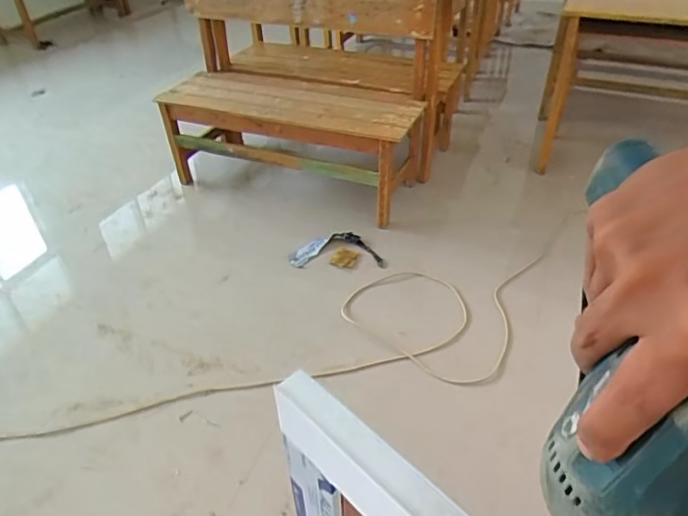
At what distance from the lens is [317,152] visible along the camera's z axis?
2092 millimetres

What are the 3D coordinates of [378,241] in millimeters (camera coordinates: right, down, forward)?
(137, -66, 2036)

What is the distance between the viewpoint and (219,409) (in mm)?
1422

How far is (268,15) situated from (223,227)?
2.952 ft

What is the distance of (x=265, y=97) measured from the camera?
6.918ft

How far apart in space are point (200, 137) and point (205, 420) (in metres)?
1.264

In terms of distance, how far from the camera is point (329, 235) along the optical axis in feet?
6.639

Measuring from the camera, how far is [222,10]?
214.1 centimetres

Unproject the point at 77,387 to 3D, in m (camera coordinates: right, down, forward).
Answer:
(-0.754, 0.365, 1.447)

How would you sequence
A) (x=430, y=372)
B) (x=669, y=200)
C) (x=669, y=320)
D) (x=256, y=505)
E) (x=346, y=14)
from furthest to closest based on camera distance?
(x=346, y=14), (x=430, y=372), (x=256, y=505), (x=669, y=200), (x=669, y=320)

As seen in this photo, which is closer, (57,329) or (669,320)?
(669,320)

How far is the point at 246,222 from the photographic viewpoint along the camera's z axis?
6.827 feet

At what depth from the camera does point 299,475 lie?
590mm

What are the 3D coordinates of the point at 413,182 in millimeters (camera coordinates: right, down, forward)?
(315, -344, 2327)

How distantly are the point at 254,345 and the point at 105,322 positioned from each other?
495 millimetres

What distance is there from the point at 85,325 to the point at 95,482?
1.747 feet

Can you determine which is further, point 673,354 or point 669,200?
point 669,200

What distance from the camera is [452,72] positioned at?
7.591 feet

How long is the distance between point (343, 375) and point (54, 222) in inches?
57.46

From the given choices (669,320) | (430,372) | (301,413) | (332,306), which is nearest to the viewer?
(669,320)

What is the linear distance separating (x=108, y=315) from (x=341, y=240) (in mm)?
868

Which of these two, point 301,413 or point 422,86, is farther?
point 422,86

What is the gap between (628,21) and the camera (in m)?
2.058
